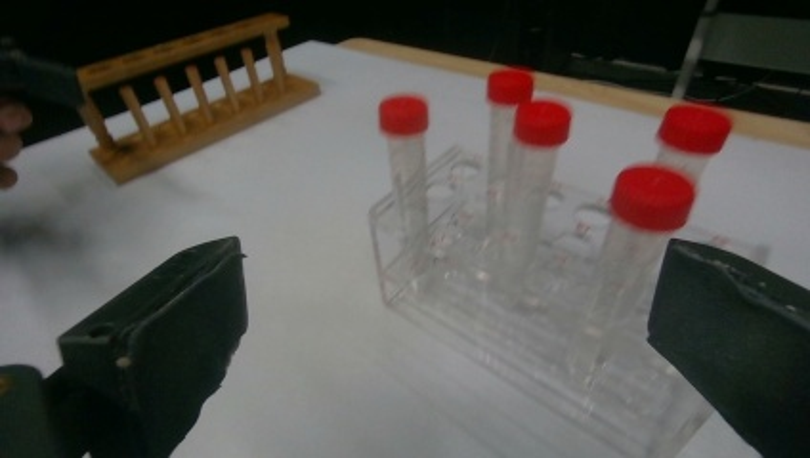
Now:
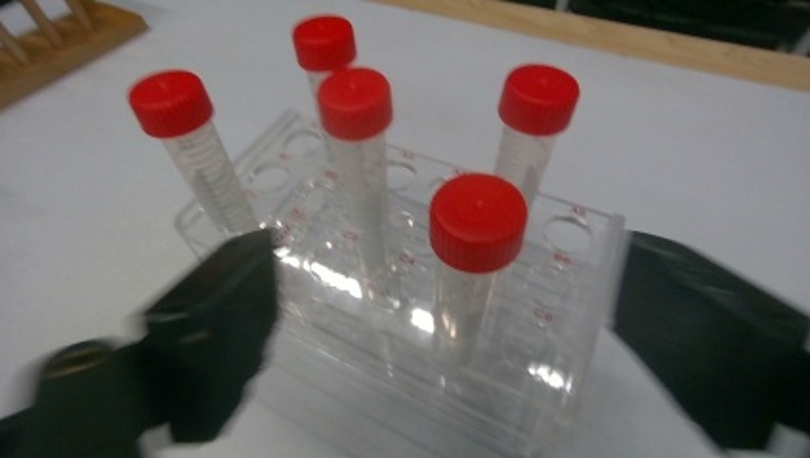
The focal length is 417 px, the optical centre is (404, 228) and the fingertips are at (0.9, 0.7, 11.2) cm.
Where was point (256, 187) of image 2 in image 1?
[430, 195]
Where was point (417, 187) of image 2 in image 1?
[563, 211]
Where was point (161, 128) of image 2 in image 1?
[395, 129]
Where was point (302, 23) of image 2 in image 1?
[495, 73]
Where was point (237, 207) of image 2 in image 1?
[415, 207]
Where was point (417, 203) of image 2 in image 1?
[555, 228]
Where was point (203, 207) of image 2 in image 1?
[396, 199]
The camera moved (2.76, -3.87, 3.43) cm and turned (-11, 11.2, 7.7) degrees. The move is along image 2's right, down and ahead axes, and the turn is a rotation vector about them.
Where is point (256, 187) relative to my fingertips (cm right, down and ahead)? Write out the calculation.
In image 1: (430, 195)
Lens distortion: small
Corrected for the turn = (430, 195) rotated by (11, -11.2, -7.7) degrees = (337, 114)
Shift in x = 337 - 256 = 81 px
Pixels from centre = 337 - 404 = -67 px
Depth = (focal length * move right - pixels from centre * move ahead) / shift = (417 * 2.76 - (-67) * 3.43) / 81 = (1150.92 - (-229.81)) / 81 = 1380.73 / 81 = 17.0 cm
Right of the camera = (x - centre x) * depth / focal length = (256 - 404) * 17.0 / 417 = -6.0 cm
Down from the camera = (y - centre y) * depth / focal length = (187 - 228) * 17.0 / 417 = -1.7 cm
Offset = (right, down, depth) - fingertips = (-6.0, -1.7, 17.0) - (0.9, 0.7, 11.2) = (-6.9, -2.4, 5.8) cm
Between the fingers? no
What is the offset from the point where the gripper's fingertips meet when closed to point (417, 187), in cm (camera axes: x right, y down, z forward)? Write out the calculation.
In image 1: (563, 211)
Lens distortion: small
Corrected for the turn = (563, 211) rotated by (11, -11.2, -7.7) degrees = (470, 117)
Shift in y = 117 - 187 = -70 px
Pixels from centre = 117 - 228 = -111 px
Depth = (focal length * move down - pixels from centre * move ahead) / shift = (417 * (-3.87) - (-111) * 3.43) / (-70) = (-1613.79 - (-380.73)) / (-70) = -1233.06 / (-70) = 17.6 cm
Right of the camera = (x - centre x) * depth / focal length = (417 - 404) * 17.6 / 417 = 0.5 cm
Down from the camera = (y - centre y) * depth / focal length = (187 - 228) * 17.6 / 417 = -1.7 cm
Offset = (right, down, depth) - fingertips = (0.5, -1.7, 17.6) - (0.9, 0.7, 11.2) = (-0.4, -2.4, 6.4) cm
Between the fingers? no
